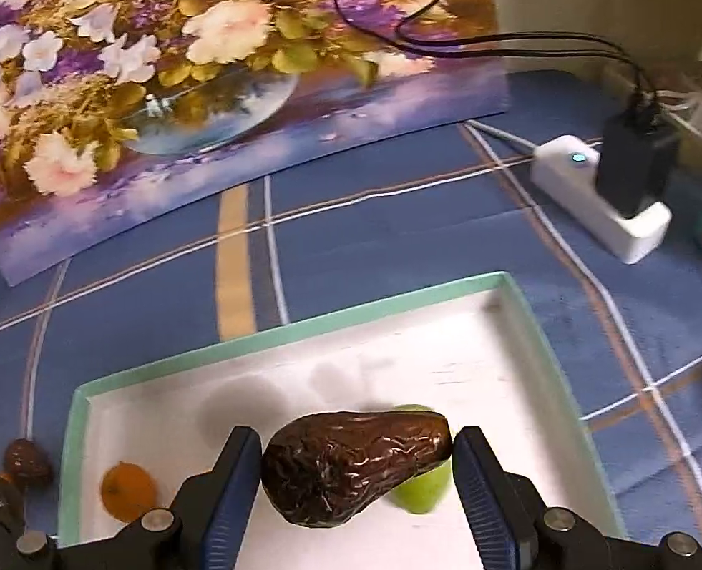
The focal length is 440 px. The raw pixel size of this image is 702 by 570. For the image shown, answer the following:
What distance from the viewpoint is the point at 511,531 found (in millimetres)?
67

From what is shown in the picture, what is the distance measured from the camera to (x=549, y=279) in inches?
10.45

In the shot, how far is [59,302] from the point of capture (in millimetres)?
358

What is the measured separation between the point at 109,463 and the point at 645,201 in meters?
0.40

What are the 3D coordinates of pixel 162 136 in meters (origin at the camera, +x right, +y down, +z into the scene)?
(-0.171, -0.138, 0.361)

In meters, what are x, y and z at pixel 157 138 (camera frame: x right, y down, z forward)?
(-0.176, -0.137, 0.360)

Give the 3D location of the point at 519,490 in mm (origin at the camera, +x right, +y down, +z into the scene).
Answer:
(36, 42, 80)

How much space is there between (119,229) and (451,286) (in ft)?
1.10

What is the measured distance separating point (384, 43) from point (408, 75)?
0.04m

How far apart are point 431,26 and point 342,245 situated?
0.22m

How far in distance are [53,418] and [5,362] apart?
0.12 meters

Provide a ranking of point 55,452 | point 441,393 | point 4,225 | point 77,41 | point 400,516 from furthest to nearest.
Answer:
1. point 4,225
2. point 77,41
3. point 55,452
4. point 441,393
5. point 400,516

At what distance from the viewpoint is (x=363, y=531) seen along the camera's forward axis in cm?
19.4

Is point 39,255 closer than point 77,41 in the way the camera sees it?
No

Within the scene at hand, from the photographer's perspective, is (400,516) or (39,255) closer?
(400,516)

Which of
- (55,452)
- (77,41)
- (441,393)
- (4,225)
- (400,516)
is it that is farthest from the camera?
(4,225)

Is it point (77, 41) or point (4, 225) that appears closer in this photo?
point (77, 41)

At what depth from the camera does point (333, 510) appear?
0.10 meters

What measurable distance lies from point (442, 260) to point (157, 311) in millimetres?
216

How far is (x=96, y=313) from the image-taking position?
33.4 cm

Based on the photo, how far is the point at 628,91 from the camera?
40.6 centimetres

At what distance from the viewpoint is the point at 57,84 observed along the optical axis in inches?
11.98

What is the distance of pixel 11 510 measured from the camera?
0.12 m
